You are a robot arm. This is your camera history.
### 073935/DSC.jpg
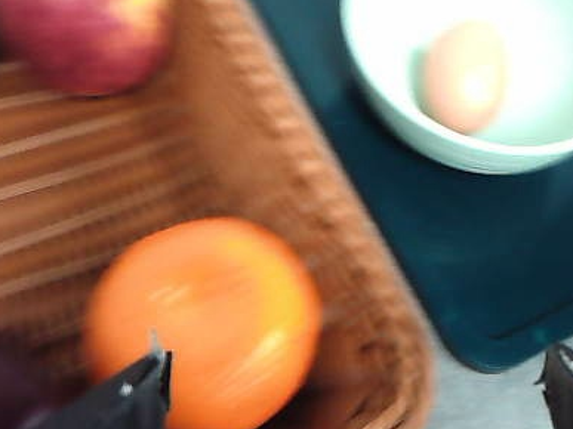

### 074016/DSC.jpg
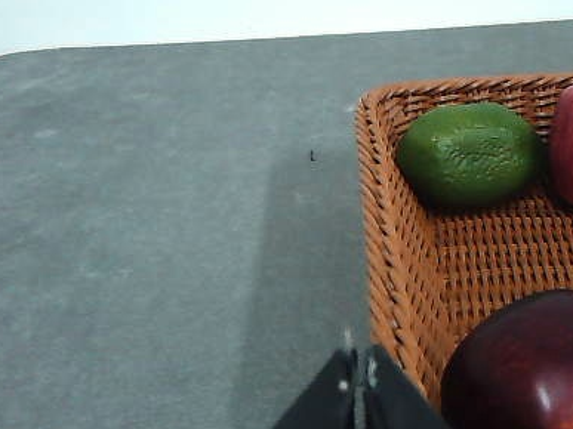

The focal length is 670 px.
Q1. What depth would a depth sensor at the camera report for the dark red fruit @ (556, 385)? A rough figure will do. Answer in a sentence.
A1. The dark red fruit @ (556, 385) has a depth from the camera of 189 mm.

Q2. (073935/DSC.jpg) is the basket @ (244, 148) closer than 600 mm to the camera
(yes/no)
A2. Yes

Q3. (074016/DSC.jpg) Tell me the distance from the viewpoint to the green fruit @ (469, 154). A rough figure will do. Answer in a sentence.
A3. Along the camera's viewing axis, the green fruit @ (469, 154) is 344 mm out.

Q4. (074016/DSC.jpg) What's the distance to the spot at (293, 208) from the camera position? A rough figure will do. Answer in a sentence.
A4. The z-distance from the camera to the spot at (293, 208) is 423 mm.

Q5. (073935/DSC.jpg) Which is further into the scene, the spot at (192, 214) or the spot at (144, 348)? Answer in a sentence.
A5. Seen from the camera, of the spot at (192, 214) and the spot at (144, 348) the further one is the spot at (192, 214).

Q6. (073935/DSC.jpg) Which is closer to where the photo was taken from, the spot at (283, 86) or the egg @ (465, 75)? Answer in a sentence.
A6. Depth-wise, of the spot at (283, 86) and the egg @ (465, 75), the nearer is the spot at (283, 86).

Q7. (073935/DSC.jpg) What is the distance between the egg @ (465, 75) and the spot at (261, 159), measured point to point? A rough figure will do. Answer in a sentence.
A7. The segment joining the egg @ (465, 75) and the spot at (261, 159) has a length of 128 mm.

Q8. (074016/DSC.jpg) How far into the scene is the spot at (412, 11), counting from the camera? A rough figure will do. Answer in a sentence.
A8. Along the camera's viewing axis, the spot at (412, 11) is 711 mm out.

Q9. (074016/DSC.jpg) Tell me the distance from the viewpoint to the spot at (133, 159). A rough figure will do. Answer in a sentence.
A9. The distance between the lens and the spot at (133, 159) is 506 mm.

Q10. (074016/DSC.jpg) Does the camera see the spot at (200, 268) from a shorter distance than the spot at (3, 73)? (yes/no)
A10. Yes

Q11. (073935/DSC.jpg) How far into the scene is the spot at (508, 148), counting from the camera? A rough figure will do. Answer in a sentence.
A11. Relative to the camera, the spot at (508, 148) sits at a depth of 274 mm.

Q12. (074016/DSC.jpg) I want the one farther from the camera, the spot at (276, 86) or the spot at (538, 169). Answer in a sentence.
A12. Comparing the spot at (538, 169) and the spot at (276, 86), the more distant object is the spot at (276, 86).

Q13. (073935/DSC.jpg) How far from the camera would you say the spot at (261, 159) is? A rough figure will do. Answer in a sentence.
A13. The spot at (261, 159) has a depth from the camera of 277 mm.

